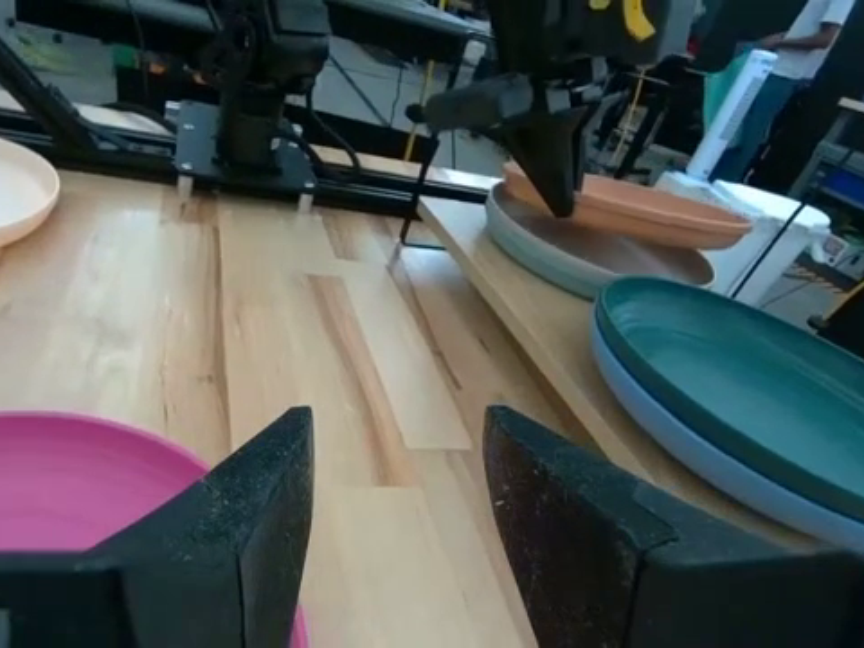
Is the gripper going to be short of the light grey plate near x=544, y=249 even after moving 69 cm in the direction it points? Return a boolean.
False
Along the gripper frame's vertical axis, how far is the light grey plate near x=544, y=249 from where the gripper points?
3.4 cm down
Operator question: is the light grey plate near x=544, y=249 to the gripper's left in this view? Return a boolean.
False
